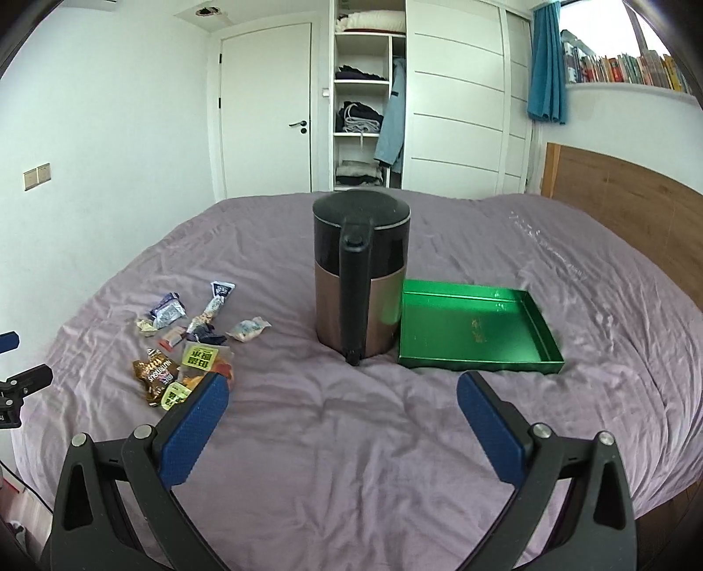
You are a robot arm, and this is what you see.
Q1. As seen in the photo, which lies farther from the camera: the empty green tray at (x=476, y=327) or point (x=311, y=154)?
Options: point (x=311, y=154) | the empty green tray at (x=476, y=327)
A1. point (x=311, y=154)

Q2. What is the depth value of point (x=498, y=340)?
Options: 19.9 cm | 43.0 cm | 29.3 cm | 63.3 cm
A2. 43.0 cm

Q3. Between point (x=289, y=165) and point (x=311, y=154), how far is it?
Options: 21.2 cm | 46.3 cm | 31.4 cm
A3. 21.2 cm

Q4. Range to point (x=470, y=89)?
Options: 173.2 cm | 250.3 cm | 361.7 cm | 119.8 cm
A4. 119.8 cm

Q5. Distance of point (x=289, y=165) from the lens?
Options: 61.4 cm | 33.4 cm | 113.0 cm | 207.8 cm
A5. 207.8 cm

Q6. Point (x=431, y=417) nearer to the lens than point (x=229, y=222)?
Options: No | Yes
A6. Yes

